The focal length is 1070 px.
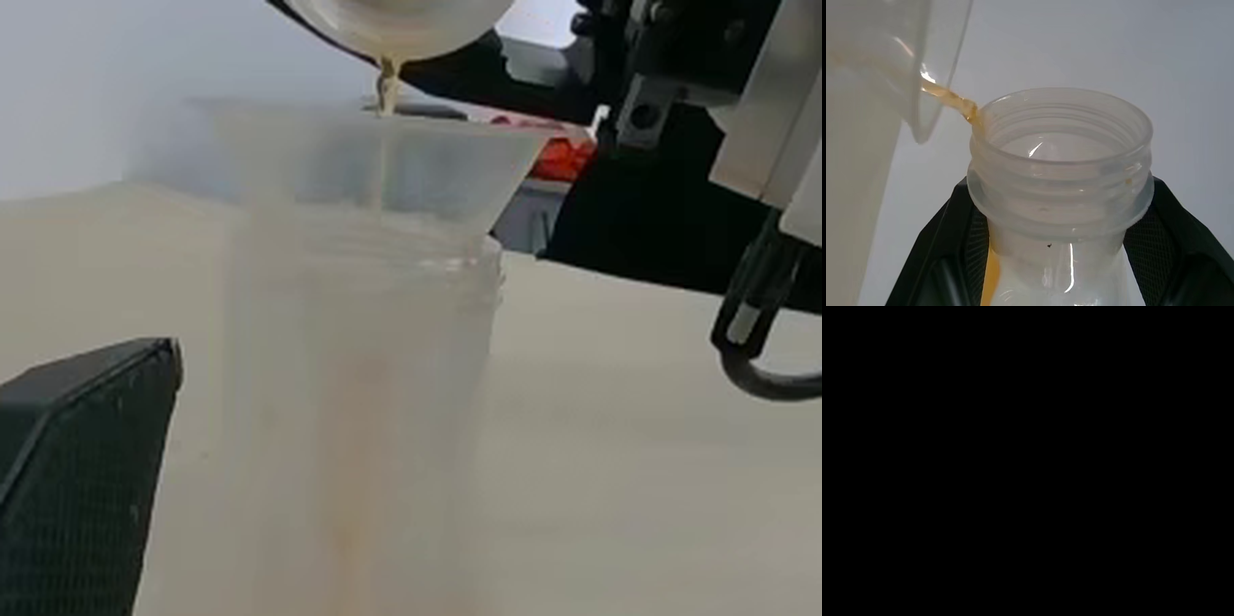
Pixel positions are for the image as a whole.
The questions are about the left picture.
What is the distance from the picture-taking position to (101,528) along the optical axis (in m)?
0.081

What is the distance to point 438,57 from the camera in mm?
235

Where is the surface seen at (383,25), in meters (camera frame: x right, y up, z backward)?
(-0.006, 0.057, -0.216)

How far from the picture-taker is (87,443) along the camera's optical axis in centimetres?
7.8

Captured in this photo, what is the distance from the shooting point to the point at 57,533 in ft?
0.241

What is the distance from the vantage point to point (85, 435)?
0.078 meters

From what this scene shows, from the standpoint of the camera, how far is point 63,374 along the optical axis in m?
0.087

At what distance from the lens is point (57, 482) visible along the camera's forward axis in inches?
2.88

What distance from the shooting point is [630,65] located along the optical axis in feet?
0.693
